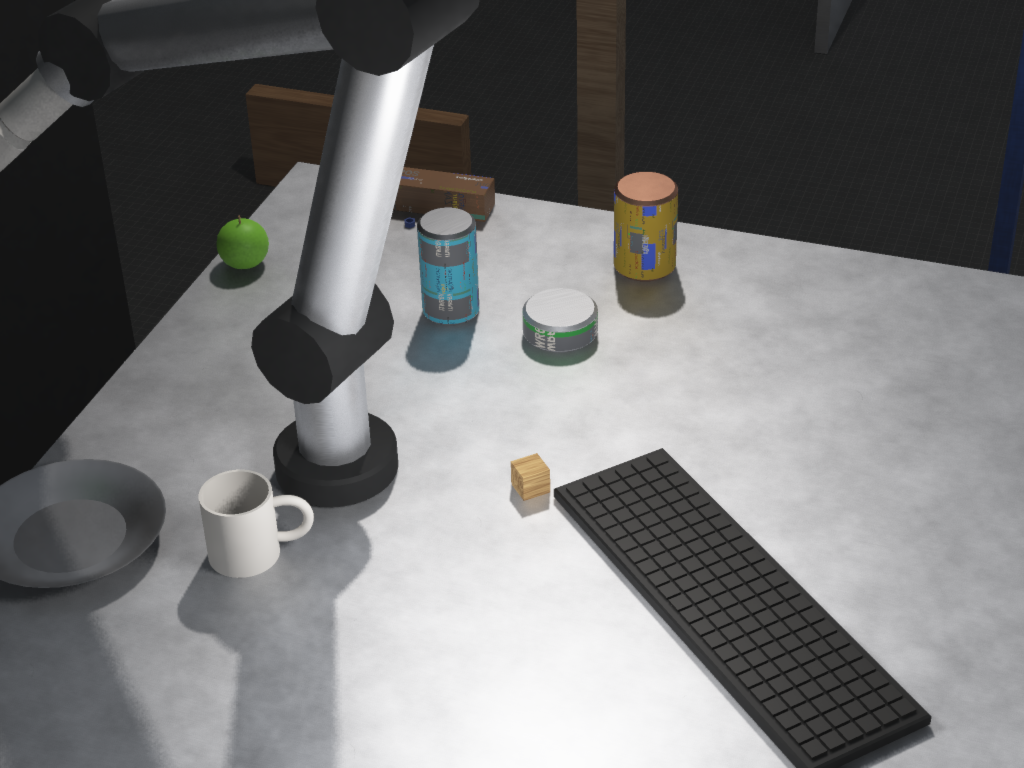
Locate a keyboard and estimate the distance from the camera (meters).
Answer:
[742, 613], 1.735 meters

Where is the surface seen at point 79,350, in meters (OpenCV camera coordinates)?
(-0.603, -0.047, 2.623)

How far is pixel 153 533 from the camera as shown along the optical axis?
1.841 meters

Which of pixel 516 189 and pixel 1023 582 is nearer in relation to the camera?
pixel 1023 582

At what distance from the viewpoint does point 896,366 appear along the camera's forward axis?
6.778 ft

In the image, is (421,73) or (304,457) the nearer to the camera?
(421,73)

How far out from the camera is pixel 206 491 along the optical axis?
71.37 inches

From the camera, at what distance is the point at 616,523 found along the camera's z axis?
1.841m

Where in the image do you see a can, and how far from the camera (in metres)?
[560,320], 2.092 metres

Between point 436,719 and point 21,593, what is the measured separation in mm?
440

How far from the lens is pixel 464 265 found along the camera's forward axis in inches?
82.87

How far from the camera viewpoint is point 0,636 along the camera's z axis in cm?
176.1

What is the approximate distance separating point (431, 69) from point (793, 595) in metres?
3.159

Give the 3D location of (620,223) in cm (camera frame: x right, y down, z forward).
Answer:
(12.6, -18.6, 218.0)

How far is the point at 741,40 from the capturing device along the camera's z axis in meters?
4.803

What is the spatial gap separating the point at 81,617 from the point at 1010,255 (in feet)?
7.322

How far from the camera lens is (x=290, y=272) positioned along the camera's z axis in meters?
2.249

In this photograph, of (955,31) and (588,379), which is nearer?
(588,379)

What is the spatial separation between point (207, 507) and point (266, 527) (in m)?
0.066
